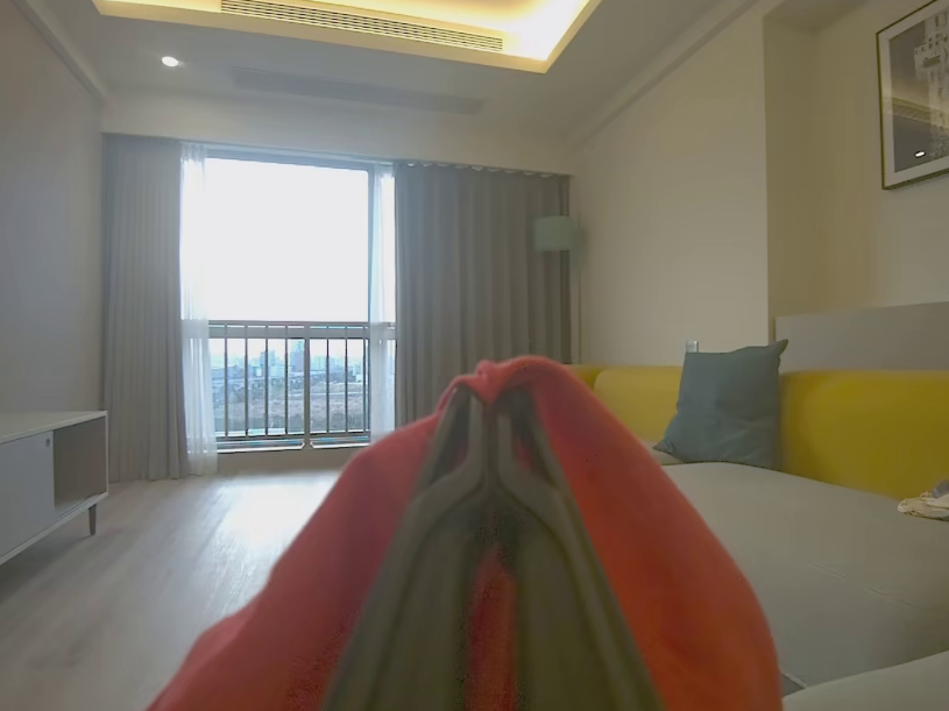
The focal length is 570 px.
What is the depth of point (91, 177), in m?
2.906
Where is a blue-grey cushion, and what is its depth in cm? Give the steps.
Position in the image: (724, 425)
Edges: (678, 397), (779, 404)
Size in pixels = sqrt((779 - 678)^2 + (404 - 397)^2) = 101 px
True size ≈ 35.7 cm
Distance from the camera = focal length * true size / size in pixels = 570 * 35.7 / 101 = 201.5 cm
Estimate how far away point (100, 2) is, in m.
2.489
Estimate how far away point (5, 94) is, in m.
2.111
